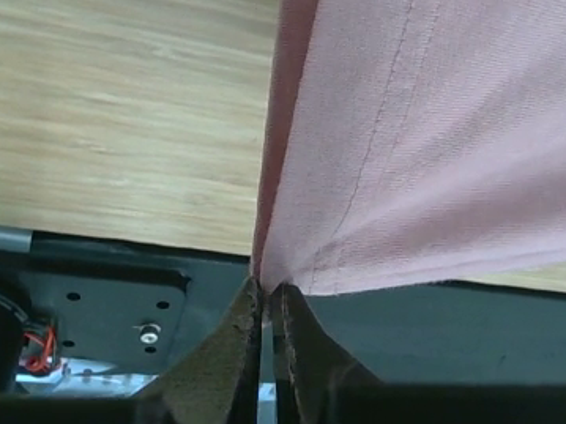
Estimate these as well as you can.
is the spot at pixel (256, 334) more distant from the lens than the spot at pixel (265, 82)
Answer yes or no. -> No.
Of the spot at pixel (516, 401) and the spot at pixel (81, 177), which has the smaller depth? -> The spot at pixel (516, 401).
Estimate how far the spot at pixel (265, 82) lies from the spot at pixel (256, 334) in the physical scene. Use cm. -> 12.8 cm.
